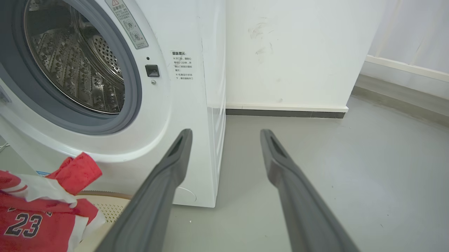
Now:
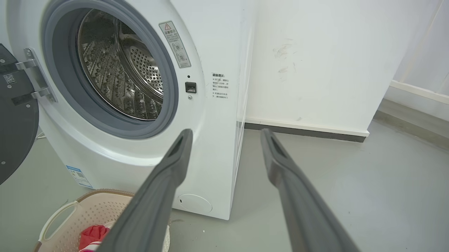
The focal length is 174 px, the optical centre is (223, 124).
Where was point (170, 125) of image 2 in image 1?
[137, 115]
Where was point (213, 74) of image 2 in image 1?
[173, 52]
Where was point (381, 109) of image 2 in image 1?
[358, 84]
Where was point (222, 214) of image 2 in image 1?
[207, 202]
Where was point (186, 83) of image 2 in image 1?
[147, 66]
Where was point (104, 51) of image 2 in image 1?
[63, 42]
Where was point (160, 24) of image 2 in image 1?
[106, 0]
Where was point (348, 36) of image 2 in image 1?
[322, 11]
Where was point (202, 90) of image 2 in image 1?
[165, 72]
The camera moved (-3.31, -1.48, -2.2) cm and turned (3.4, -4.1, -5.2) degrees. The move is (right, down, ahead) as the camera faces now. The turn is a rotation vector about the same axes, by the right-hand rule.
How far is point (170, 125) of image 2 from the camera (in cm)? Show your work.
Same point in image 1: (137, 115)
Lens distortion: small
With the camera's turn undone = (137, 115) rotated by (-3.4, 4.1, 5.2) degrees = (153, 119)
Disparity in x = 153 − 170 = -17 px
Pixels from centre = 153 − 223 = -70 px
Depth = (focal length × move right − pixels from centre × move ahead) ÷ disparity = (174 × (-3.31) − (-70) × (-2.2)) ÷ (-17) = (-575.94 − 154) ÷ (-17) = -729.94 ÷ (-17) = 42.9 cm
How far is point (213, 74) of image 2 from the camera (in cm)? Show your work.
Same point in image 1: (173, 52)
Lens distortion: small
With the camera's turn undone = (173, 52) rotated by (-3.4, 4.1, 5.2) degrees = (193, 61)
Disparity in x = 193 − 213 = -20 px
Pixels from centre = 193 − 223 = -30 px
Depth = (focal length × move right − pixels from centre × move ahead) ÷ disparity = (174 × (-3.31) − (-30) × (-2.2)) ÷ (-20) = (-575.94 − 66) ÷ (-20) = -641.94 ÷ (-20) = 32.1 cm
